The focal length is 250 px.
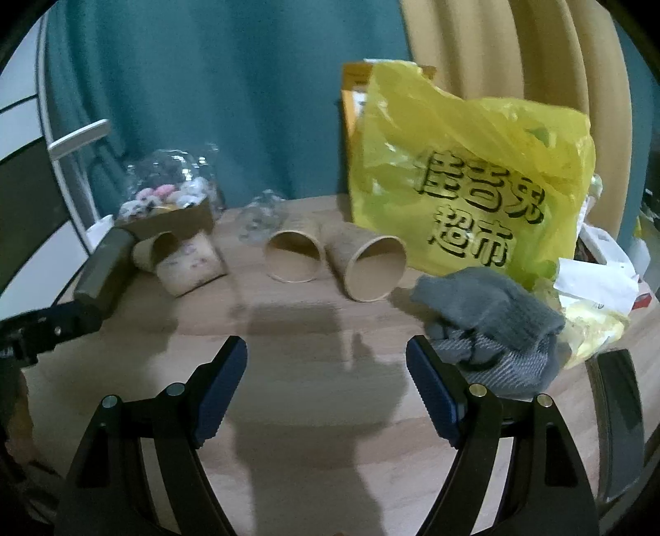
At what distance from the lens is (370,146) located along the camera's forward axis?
0.918ft

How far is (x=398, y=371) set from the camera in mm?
195

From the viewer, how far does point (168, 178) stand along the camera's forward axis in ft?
1.360

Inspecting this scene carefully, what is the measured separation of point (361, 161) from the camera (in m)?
0.297

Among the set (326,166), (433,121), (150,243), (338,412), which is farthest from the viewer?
(326,166)

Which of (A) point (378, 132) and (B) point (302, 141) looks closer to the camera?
(A) point (378, 132)

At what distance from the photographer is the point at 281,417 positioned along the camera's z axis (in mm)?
175

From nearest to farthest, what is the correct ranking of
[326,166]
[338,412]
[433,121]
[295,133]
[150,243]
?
1. [338,412]
2. [433,121]
3. [150,243]
4. [295,133]
5. [326,166]

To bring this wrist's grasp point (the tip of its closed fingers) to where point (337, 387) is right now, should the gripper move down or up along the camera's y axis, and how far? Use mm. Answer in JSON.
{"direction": "down", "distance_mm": 60}

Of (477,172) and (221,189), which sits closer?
(477,172)

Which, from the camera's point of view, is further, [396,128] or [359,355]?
[396,128]

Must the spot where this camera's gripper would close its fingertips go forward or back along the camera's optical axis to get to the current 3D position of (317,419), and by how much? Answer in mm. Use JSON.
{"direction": "forward", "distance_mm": 42}

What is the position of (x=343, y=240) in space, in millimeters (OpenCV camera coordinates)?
(17, -30, 262)

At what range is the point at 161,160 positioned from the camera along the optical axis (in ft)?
1.305

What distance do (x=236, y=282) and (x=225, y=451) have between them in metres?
0.210

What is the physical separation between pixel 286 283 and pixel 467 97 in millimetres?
466

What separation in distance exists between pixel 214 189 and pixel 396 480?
20.98 inches

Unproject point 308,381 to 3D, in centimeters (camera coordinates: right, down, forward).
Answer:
(-1.6, 9.4, 19.9)

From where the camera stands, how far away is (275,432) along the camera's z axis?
16.4cm

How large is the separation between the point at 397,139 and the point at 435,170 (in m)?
0.058

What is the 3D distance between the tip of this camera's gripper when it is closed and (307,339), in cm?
11.1

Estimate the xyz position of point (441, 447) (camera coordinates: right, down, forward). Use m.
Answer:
(0.083, 0.129, 0.137)

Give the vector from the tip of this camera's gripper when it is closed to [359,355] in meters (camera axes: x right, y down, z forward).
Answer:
(0.028, 0.039, 0.085)

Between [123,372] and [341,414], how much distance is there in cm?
24.8

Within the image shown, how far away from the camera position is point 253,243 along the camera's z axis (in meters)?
0.388

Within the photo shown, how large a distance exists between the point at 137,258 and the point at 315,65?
1.435ft

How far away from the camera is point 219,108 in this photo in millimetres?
392
